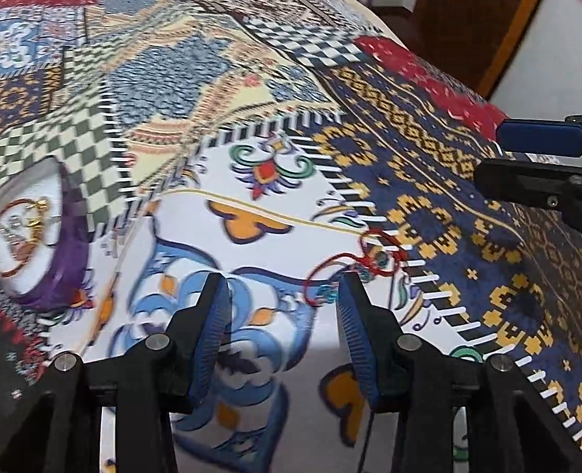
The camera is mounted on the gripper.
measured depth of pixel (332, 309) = 5.1 inches.
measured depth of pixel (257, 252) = 5.7 inches.
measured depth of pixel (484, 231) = 6.1 inches.
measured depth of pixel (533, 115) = 33.0 inches.
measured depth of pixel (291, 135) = 7.5 inches.
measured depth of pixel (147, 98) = 8.8 inches.
